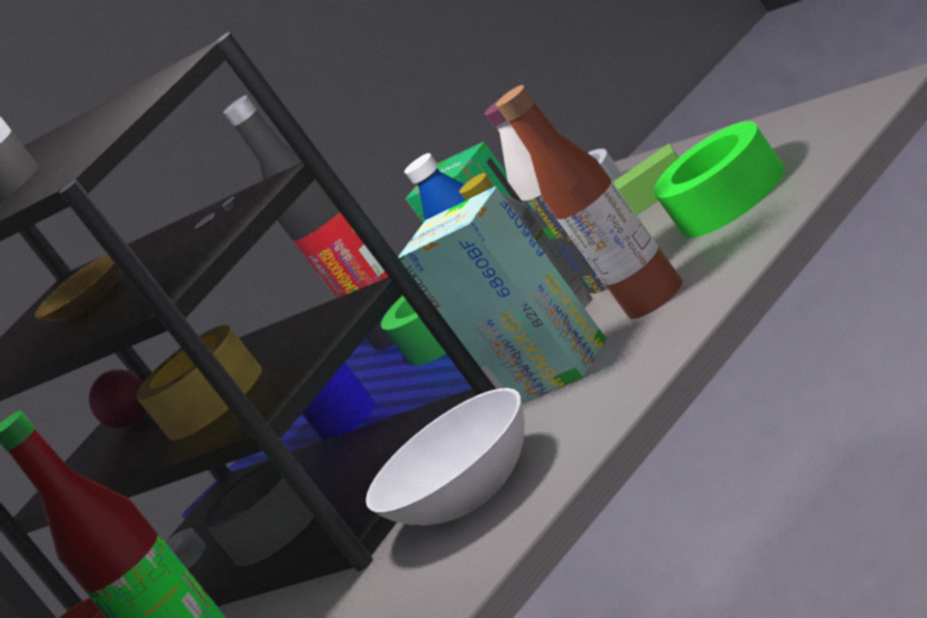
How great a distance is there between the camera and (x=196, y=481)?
518.0cm

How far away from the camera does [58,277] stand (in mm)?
2569

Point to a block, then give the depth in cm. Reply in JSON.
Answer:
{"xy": [645, 179], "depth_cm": 255.8}

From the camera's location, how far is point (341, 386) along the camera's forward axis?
255.3 centimetres

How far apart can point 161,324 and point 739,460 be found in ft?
6.76

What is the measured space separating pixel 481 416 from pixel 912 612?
4.152ft

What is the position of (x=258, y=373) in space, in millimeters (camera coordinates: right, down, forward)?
(-187, 58, 2337)

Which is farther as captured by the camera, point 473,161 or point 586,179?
point 473,161

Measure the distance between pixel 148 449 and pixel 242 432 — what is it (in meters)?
0.18

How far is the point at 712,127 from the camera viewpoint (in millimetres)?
5678

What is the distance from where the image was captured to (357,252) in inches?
105.66

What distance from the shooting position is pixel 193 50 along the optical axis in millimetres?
5298

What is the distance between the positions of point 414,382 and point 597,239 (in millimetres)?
354

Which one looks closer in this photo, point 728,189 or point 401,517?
point 401,517

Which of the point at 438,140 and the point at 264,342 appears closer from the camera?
the point at 264,342

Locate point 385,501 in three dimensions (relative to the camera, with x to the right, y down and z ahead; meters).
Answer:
(-0.067, 0.166, 2.212)

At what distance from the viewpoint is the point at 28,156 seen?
2295 mm

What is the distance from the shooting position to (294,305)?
5.36 meters
